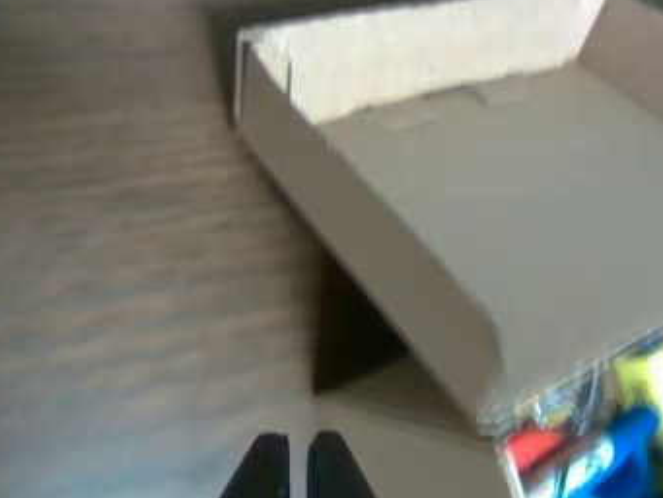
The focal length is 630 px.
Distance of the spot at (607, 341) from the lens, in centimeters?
19.2 cm
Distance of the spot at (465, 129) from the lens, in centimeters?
26.5 cm
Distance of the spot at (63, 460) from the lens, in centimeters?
19.8 cm
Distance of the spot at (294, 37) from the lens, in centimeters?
21.6 cm
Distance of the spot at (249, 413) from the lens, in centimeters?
23.3 cm
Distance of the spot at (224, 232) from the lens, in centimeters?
23.3 cm
